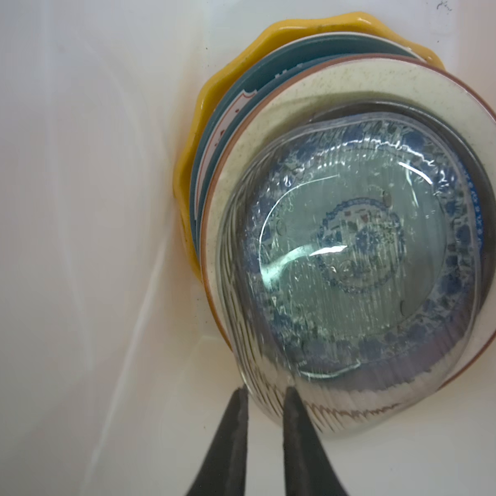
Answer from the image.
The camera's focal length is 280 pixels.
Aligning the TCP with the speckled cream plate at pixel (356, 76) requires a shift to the right.
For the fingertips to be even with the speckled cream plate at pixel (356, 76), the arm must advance 4 in.
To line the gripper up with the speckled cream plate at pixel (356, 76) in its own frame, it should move 2 in to the right and 4 in up.
